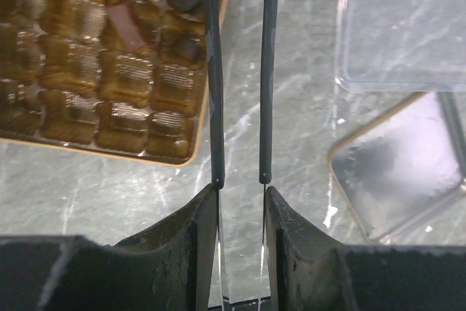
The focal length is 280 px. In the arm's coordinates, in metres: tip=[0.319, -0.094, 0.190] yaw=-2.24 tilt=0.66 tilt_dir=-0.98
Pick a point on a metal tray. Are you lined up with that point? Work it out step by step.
Metal tray: pixel (400, 163)
Going straight down, the gripper lands at: (212, 131)
Offset right in the image ≈ 0.254 m
Offset up in the image ≈ -0.050 m
Image right, in the arm's axes = (cos(yaw), sin(yaw)) = (cos(-2.24), sin(-2.24)) = (-0.620, -0.784)
Image up, in the arm's axes = (-sin(yaw), cos(yaw)) = (0.784, -0.620)
Move = offset right × image right + offset up × image up = 0.254 × (-0.620, -0.784) + (-0.050) × (0.784, -0.620) = (-0.197, -0.168) m
New position = tip + move = (0.319, -0.094) + (-0.197, -0.168) = (0.122, -0.262) m
Distance to move = √((-0.197)² + (-0.168)²) = 0.259 m
Lined up (within 0.02 m)? 0.259 ≥ 0.02, so no
